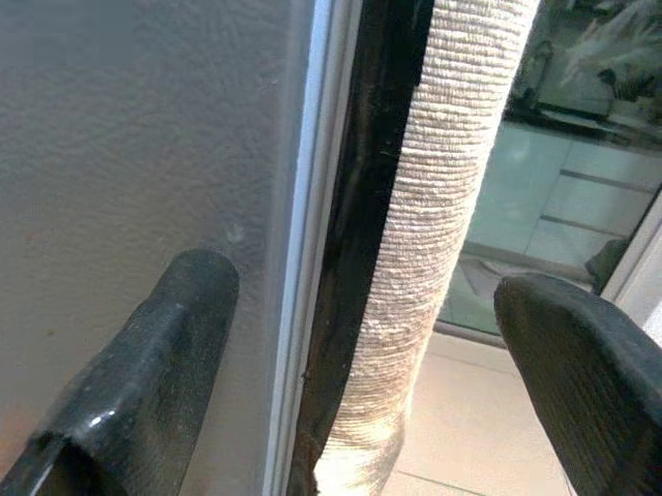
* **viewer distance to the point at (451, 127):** 9 cm
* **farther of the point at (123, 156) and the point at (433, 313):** the point at (433, 313)
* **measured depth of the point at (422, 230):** 10 cm
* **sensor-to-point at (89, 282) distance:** 11 cm
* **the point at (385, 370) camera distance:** 12 cm
